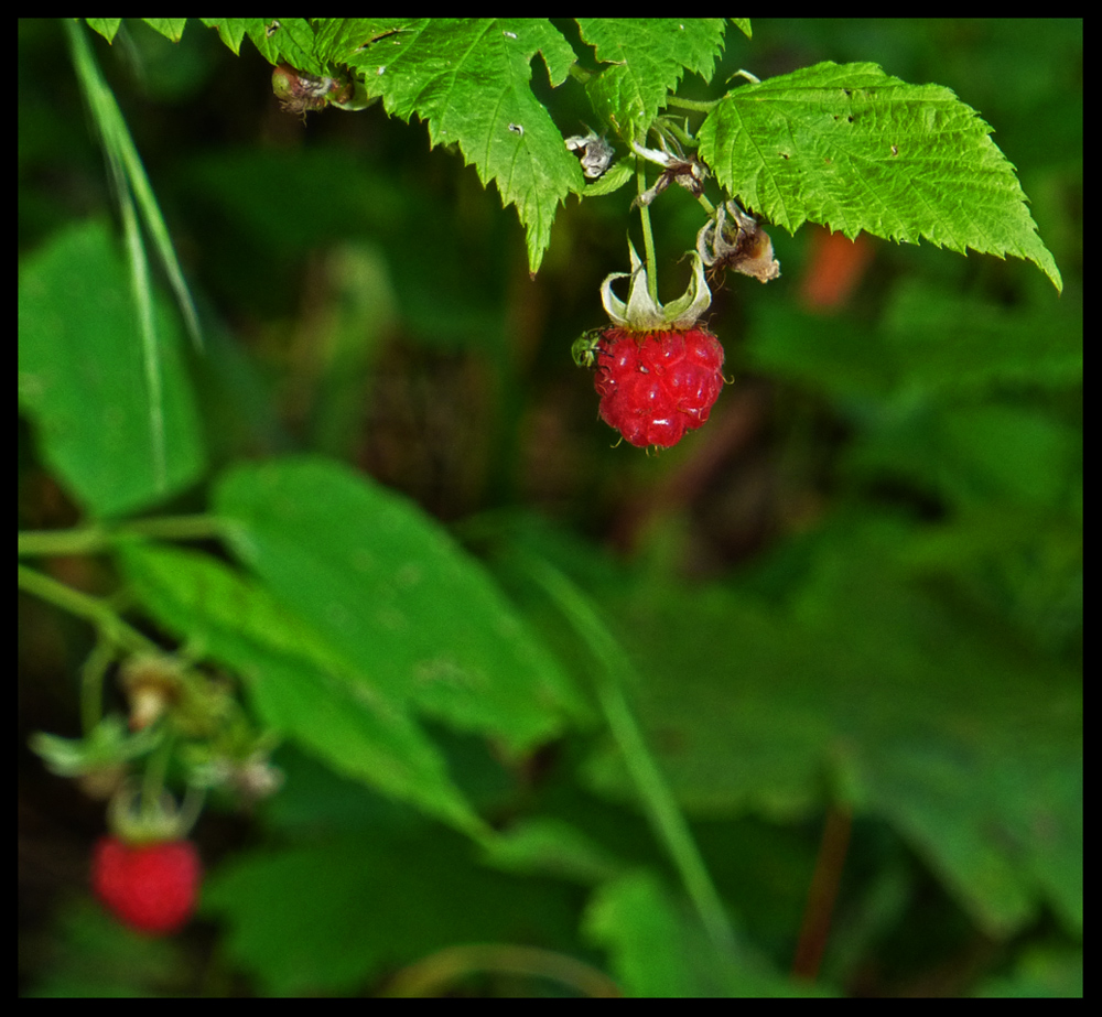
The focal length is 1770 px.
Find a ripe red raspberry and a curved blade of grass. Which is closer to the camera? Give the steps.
Ripe red raspberry: pixel (657, 382), depth ≈ 19.7 cm
Curved blade of grass: pixel (637, 749), depth ≈ 30.5 cm
Compare the depths: 19.7 < 30.5
Closer: ripe red raspberry
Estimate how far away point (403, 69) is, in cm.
19.0
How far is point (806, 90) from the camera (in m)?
0.192
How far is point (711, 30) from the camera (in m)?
0.193
